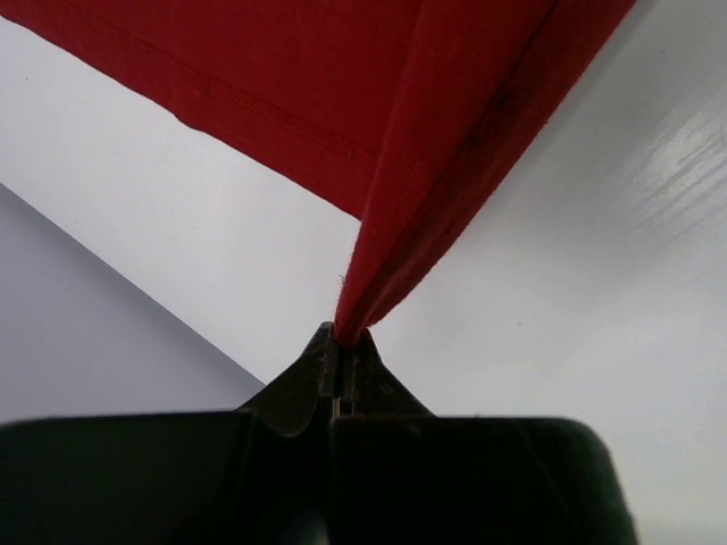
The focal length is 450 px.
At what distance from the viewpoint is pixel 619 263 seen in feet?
0.520

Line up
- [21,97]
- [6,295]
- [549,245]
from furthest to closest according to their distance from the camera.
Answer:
[6,295]
[21,97]
[549,245]

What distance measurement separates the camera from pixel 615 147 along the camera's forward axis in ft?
0.443

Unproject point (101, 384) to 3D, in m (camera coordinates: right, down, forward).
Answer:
(-0.248, 0.098, 0.411)

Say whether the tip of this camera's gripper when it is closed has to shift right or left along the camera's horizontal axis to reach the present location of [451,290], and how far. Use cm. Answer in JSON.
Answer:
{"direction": "right", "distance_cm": 4.6}

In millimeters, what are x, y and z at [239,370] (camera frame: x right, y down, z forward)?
(-123, 88, 426)

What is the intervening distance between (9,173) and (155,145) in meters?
0.262

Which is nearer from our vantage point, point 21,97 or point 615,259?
point 615,259

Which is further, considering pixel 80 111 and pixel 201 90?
pixel 80 111

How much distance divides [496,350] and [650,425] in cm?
7.5

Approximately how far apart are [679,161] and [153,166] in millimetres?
270

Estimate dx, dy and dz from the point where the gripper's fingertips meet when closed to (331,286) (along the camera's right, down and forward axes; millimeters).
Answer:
(-15, -12, 110)

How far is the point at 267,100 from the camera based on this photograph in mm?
194

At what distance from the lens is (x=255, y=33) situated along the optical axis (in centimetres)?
17.4

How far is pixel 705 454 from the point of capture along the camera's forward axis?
19.5 cm

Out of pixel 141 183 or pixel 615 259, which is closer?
pixel 615 259

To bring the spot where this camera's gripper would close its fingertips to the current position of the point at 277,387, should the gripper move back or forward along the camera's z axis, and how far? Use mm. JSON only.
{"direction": "back", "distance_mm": 61}

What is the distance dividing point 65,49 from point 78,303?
0.280 meters

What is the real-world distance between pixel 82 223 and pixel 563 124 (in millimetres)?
408

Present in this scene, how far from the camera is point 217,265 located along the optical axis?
0.314 metres

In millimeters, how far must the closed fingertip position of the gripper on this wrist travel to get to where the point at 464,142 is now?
70

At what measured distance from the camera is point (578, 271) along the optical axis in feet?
0.555

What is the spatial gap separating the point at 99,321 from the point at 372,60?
409mm

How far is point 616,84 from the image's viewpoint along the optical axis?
0.408 feet

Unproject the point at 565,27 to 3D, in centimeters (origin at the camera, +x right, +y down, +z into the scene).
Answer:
(5.3, -6.8, 11.8)

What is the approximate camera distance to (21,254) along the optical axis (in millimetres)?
447

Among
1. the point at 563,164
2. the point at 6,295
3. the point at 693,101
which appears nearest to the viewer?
the point at 693,101
